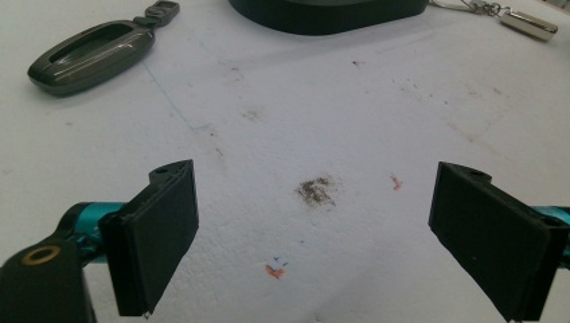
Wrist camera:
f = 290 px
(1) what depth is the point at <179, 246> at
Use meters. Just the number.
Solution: 0.086
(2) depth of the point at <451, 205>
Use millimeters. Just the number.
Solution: 90
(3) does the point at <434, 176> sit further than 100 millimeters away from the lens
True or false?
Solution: True
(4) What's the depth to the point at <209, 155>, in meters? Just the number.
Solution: 0.181
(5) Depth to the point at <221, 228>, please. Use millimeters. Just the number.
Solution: 152
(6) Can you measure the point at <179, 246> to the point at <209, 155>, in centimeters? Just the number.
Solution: 10.0
